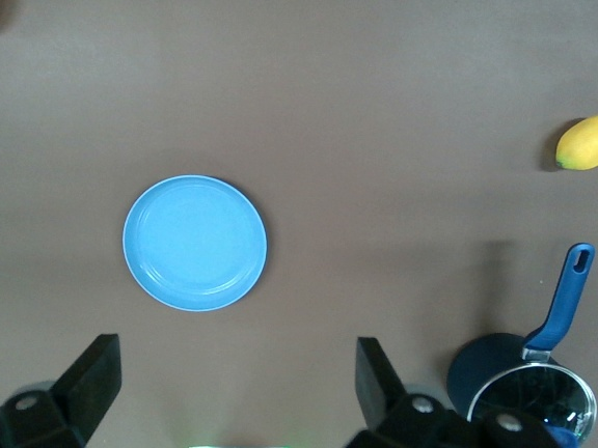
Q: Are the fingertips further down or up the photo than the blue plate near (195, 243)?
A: Down
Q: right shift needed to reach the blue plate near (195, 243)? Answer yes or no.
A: No
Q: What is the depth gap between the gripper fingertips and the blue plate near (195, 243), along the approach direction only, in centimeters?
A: 40.6
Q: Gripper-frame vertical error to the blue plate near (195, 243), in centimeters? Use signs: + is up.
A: -4.8
